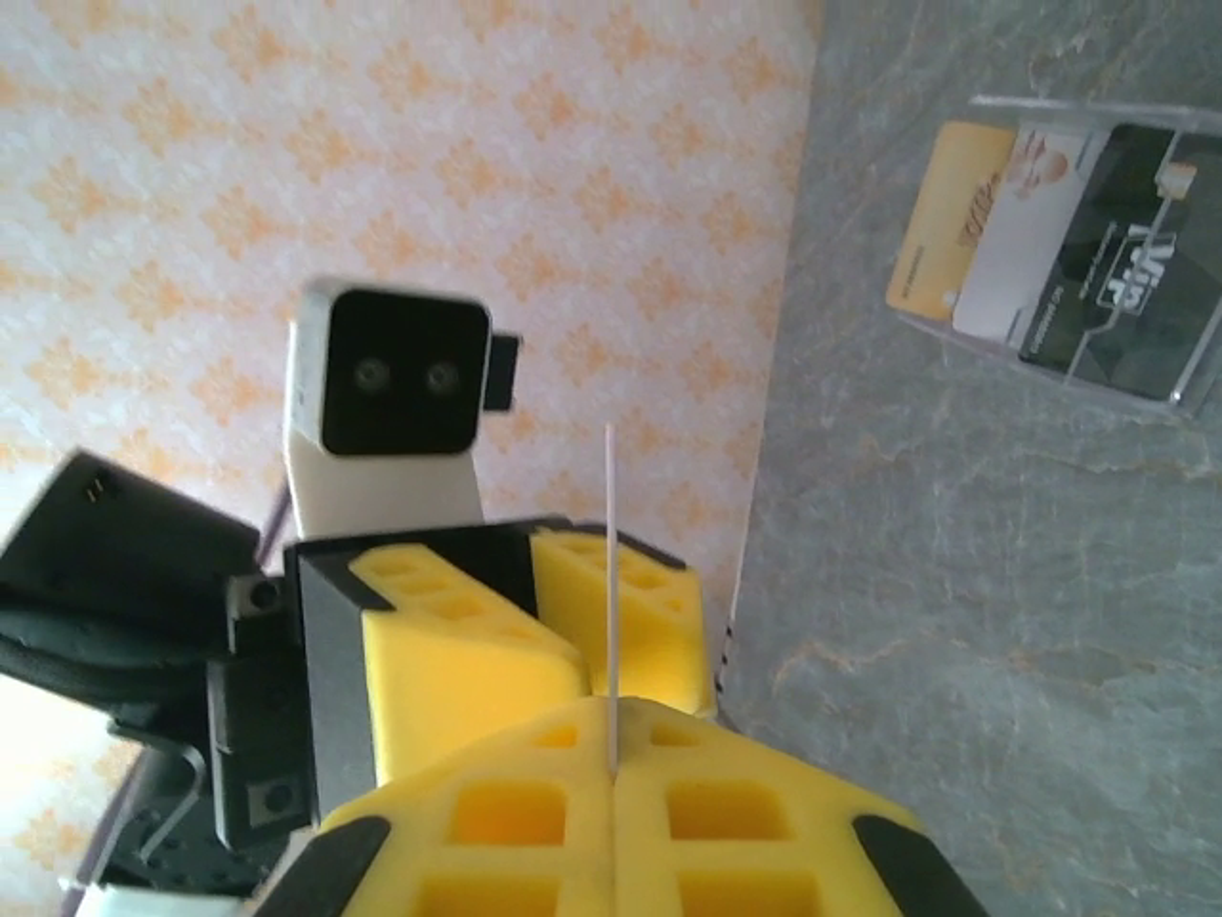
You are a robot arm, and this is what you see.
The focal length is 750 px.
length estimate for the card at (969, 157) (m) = 0.085
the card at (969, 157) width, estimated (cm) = 3.2
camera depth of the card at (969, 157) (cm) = 33.2
